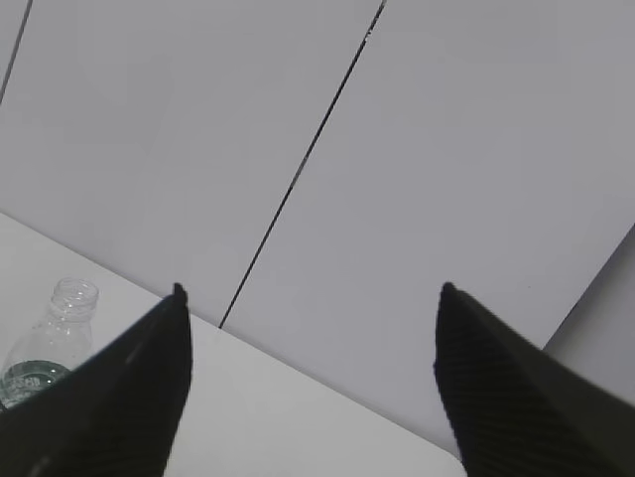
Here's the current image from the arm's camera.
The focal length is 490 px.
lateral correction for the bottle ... left
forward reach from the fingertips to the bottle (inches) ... 8
